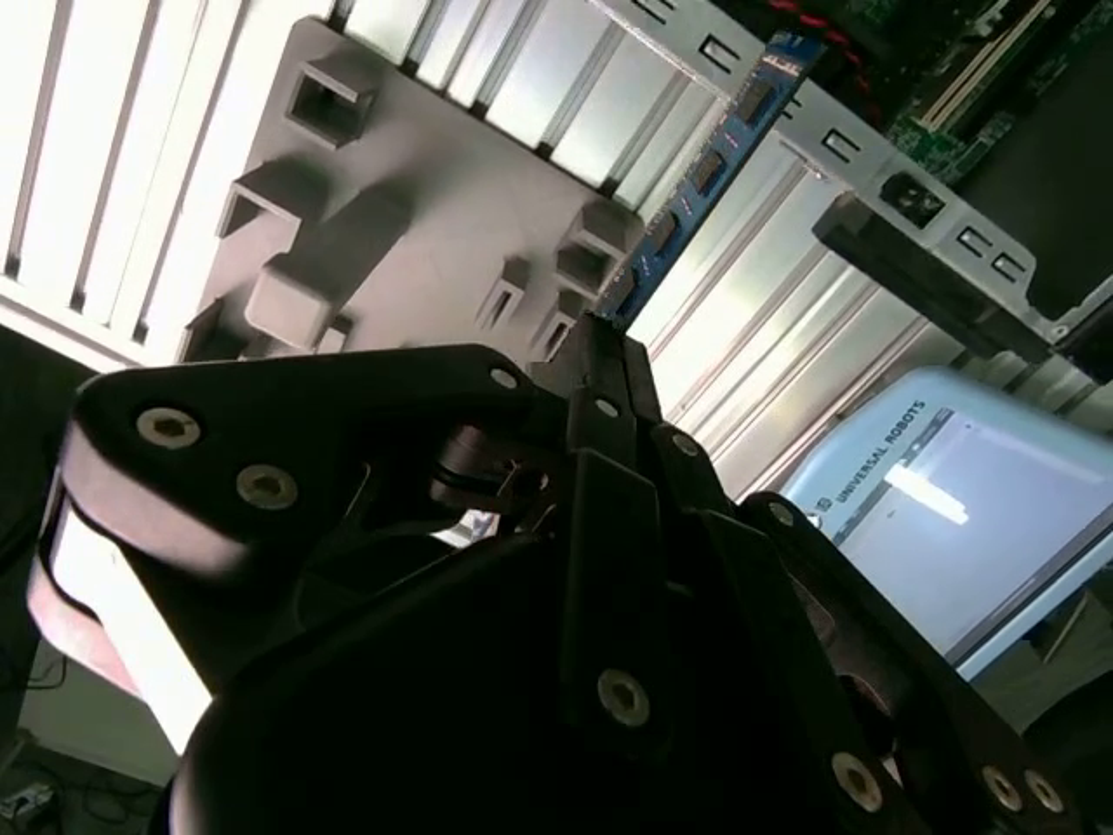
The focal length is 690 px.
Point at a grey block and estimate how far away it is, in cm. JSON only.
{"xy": [508, 291], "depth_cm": 37.5}
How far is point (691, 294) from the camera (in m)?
0.402
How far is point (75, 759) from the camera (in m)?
2.048
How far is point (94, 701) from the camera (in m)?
1.820
